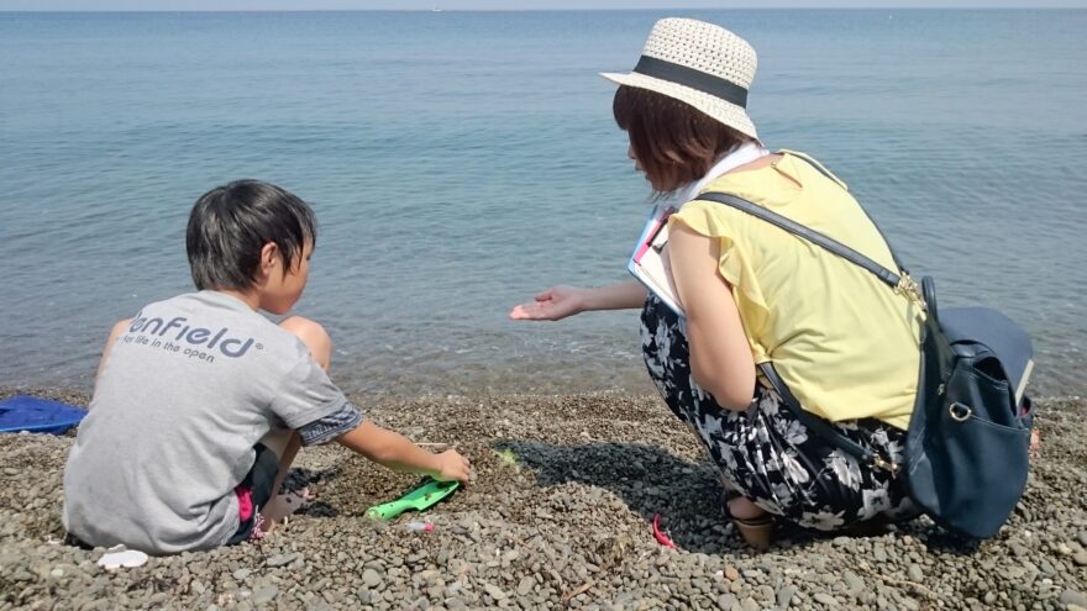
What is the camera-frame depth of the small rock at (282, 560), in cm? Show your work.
Opposite edges: (264, 563), (300, 556)
Physical size across the view ≈ 11.5 cm
Apparent size = √((300 - 264)² + (563 - 556)²) = 37 px
Focal length ≈ 910 px
Distance = focal length × physical size / apparent size = 910 × 11.5 / 37 = 282.8 cm
